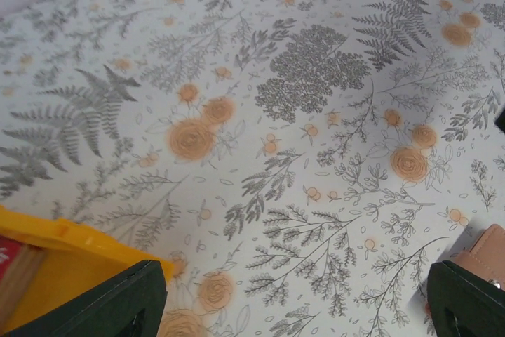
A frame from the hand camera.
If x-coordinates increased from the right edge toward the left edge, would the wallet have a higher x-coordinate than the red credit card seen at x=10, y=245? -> no
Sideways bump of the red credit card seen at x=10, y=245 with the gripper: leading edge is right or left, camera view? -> left
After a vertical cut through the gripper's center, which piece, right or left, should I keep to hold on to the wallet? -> right
